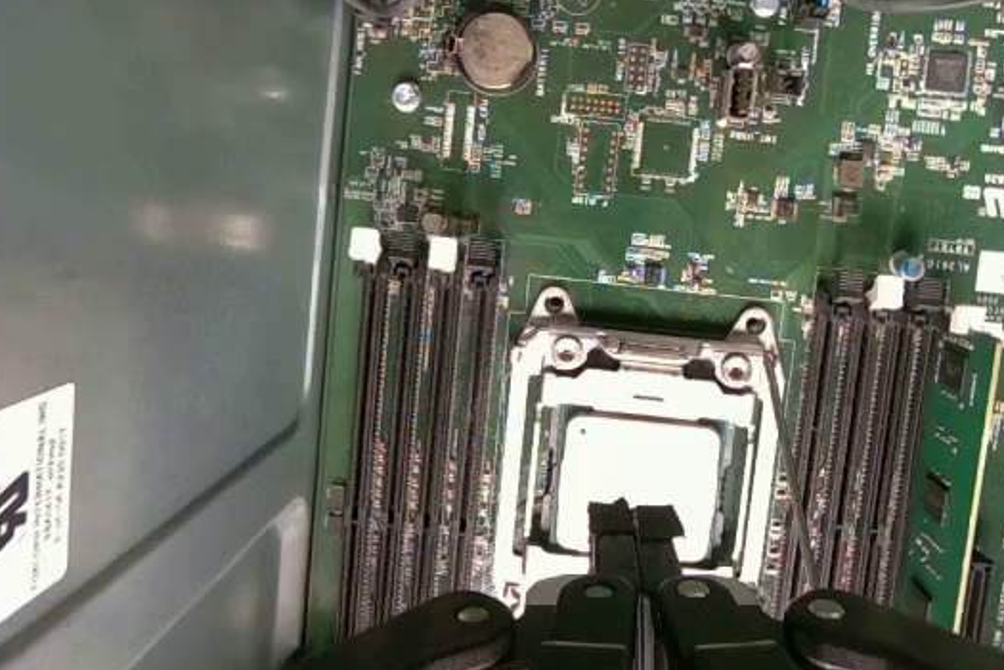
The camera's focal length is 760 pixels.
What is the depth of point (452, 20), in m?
0.207
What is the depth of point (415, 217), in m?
0.210
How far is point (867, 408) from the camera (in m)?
0.209
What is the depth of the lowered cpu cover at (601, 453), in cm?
21.5
